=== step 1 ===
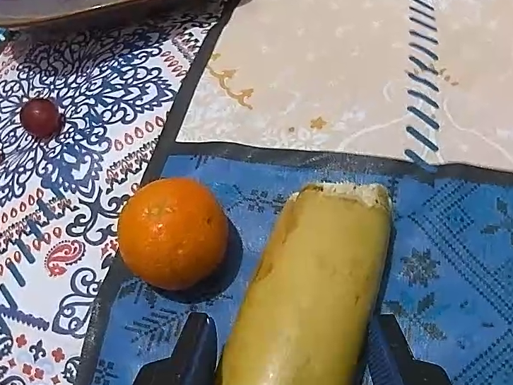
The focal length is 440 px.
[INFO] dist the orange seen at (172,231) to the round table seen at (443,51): 15 cm
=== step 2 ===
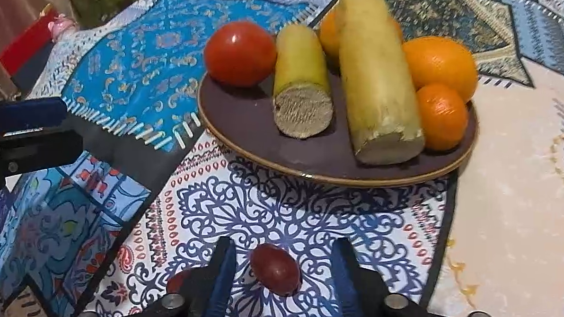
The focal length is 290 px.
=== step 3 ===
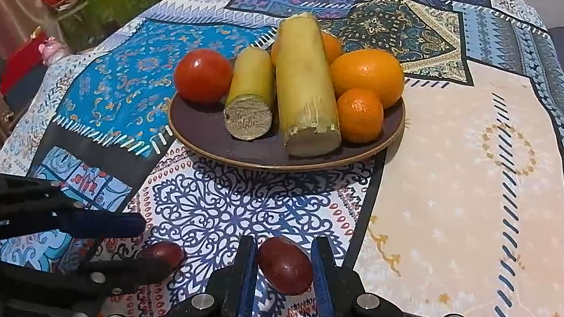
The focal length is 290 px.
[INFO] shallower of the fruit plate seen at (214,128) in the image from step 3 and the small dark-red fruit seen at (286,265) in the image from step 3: the small dark-red fruit
